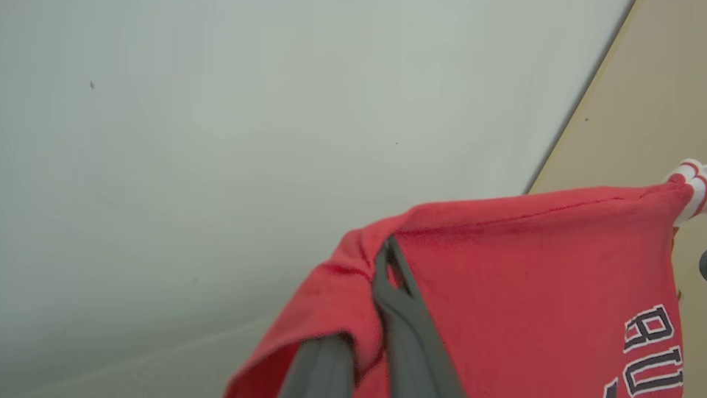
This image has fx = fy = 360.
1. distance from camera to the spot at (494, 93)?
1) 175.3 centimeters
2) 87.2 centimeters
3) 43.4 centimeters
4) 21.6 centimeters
2
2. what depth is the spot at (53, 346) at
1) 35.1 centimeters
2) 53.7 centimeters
2
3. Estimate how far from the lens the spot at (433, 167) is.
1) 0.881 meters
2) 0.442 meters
1
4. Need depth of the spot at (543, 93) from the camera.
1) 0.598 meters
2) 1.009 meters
2
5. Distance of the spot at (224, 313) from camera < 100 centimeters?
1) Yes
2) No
1
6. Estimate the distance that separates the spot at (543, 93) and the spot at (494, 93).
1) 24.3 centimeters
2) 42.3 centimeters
1
